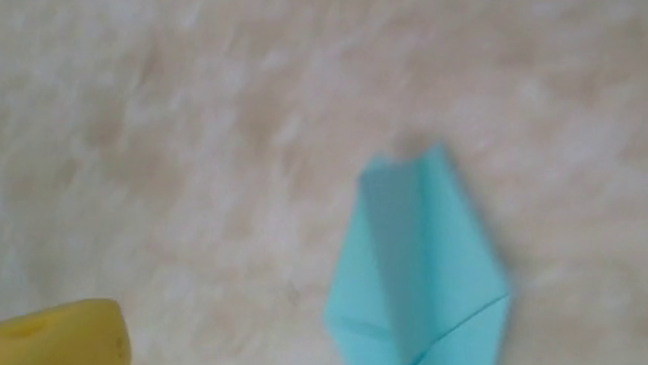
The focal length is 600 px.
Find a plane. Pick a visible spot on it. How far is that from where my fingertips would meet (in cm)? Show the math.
Where the fingertips would meet: pixel (415, 328), depth ≈ 9.3 cm
Plane: pixel (422, 309), depth ≈ 31.2 cm
Forward = object depth - fingertip depth = 31.2 - 9.3 = 21.9 cm
Right of the fingertips ≈ 0.5 cm
Down from the fingertips ≈ 7.3 cm
Distance = sqrt(forward^2 + right^2 + down^2) = sqrt(21.9^2 + 0.5^2 + 7.3^2) = 23.1 cm
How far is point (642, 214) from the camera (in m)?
0.302
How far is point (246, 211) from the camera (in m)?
0.363
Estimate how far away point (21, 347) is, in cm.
7.4
